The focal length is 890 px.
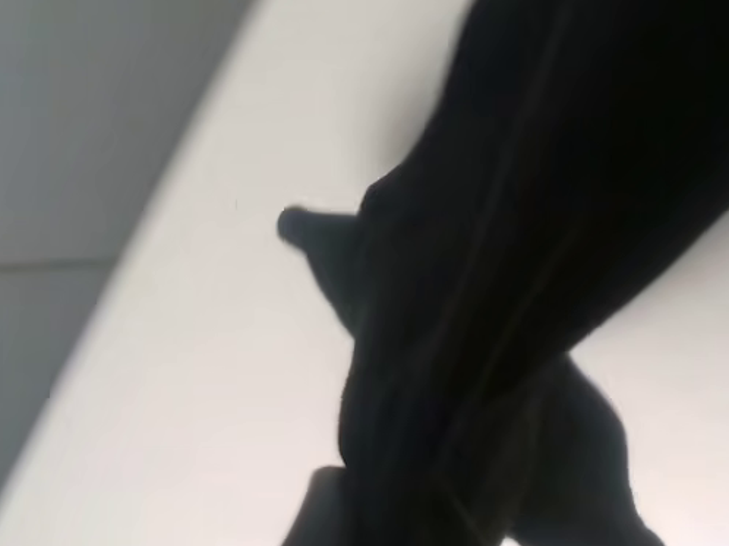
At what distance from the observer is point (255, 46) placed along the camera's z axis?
1.439 feet

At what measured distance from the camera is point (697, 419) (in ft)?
1.108

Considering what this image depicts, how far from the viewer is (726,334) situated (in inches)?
13.03

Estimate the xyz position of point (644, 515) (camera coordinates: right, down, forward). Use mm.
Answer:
(107, 93, 347)

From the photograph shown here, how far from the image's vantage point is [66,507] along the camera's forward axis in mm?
510

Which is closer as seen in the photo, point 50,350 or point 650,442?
point 650,442

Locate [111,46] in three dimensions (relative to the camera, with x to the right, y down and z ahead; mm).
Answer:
(-148, -133, 519)

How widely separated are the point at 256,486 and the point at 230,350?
0.068 metres

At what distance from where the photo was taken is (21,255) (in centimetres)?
56.4

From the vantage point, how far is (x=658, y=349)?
344 millimetres

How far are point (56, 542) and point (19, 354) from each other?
14.2 centimetres

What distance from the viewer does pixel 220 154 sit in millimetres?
449

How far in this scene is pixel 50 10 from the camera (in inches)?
19.98

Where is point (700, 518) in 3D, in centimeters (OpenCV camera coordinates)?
(12.4, 9.1, 33.8)

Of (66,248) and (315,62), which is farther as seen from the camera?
(66,248)

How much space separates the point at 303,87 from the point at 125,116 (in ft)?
0.547

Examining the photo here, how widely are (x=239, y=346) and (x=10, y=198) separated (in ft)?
0.669

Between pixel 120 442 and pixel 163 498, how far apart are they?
4.1 centimetres

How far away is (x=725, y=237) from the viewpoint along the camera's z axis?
329 mm

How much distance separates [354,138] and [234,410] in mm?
149

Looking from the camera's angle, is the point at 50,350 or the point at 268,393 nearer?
the point at 268,393
